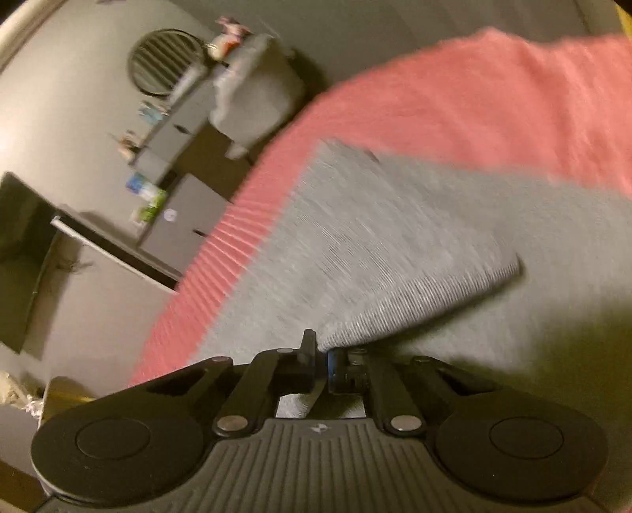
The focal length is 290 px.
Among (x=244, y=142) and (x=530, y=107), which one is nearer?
(x=530, y=107)

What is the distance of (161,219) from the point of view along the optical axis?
1.194 metres

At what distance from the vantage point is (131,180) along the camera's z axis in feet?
4.340

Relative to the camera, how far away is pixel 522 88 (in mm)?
173

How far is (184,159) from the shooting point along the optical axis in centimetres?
122.8

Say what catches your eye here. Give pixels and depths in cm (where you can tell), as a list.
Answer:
- drawers (178, 221): 123.7 cm
- bedspread (474, 103): 20.2 cm
- pants (395, 253)

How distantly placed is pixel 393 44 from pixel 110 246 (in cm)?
153.4

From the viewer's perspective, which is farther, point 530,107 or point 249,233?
point 249,233

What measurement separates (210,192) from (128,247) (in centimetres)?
54.9

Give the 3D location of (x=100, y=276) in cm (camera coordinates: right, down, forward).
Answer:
(-133.2, 1.8, 142.9)

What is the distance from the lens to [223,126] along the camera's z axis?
43.74 inches

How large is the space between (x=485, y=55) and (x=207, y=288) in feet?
1.378

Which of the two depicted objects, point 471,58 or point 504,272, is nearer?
point 504,272

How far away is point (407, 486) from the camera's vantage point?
1.59 inches

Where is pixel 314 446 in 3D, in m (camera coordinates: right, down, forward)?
(-0.002, 0.034, 0.052)

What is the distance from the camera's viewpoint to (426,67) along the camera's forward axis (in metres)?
0.277

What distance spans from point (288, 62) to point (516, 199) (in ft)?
4.762

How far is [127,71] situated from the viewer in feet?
3.622
